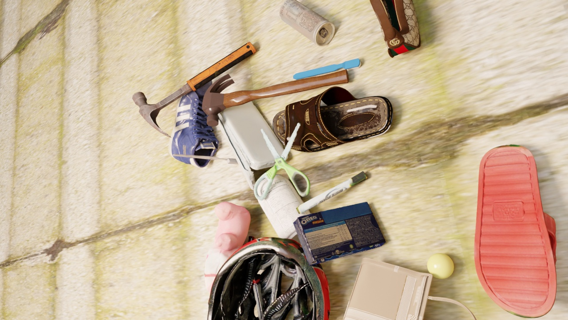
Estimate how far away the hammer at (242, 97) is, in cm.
86.4
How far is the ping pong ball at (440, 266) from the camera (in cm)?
64.9
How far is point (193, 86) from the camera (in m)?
0.96
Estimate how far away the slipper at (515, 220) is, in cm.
59.1
